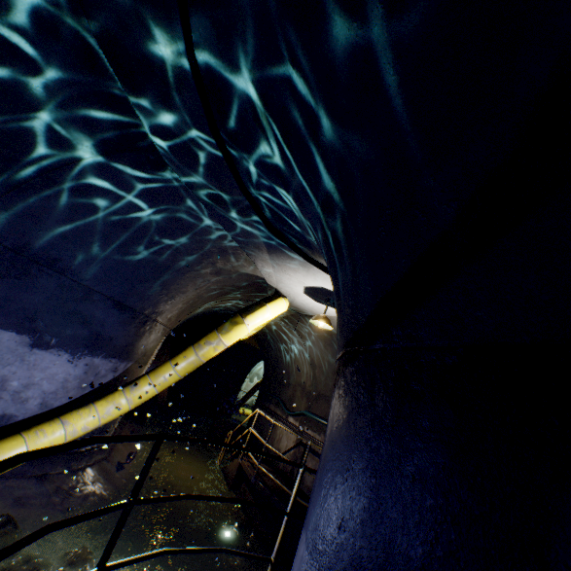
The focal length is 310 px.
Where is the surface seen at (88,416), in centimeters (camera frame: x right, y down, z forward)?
(-299, 198, 465)

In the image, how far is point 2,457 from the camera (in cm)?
373

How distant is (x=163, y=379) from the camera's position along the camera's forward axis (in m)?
5.37

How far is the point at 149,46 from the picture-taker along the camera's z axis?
217 centimetres

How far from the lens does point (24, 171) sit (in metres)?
3.34

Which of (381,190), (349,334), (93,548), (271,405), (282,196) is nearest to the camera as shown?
(381,190)

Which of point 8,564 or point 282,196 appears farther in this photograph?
point 8,564

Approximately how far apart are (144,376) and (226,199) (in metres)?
3.49

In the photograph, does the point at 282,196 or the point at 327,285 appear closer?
the point at 282,196

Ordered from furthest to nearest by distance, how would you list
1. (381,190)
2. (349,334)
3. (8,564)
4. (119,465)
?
1. (119,465)
2. (8,564)
3. (349,334)
4. (381,190)

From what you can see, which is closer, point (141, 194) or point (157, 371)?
point (141, 194)

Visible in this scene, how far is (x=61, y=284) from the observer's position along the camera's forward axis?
172 inches

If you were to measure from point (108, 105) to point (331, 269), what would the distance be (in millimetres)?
2747

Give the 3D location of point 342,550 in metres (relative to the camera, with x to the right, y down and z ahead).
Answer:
(0.21, 0.96, 1.15)

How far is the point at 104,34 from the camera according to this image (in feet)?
7.26

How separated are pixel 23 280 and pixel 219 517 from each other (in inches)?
241

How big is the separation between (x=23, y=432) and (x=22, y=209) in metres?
2.91

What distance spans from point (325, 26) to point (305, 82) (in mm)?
289

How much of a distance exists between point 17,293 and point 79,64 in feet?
9.72

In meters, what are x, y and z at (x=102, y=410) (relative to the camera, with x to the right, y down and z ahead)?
(-2.86, 1.95, 4.80)

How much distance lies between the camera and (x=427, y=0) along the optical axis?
969 millimetres

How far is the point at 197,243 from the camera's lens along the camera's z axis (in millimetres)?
5186

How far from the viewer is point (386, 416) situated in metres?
1.16
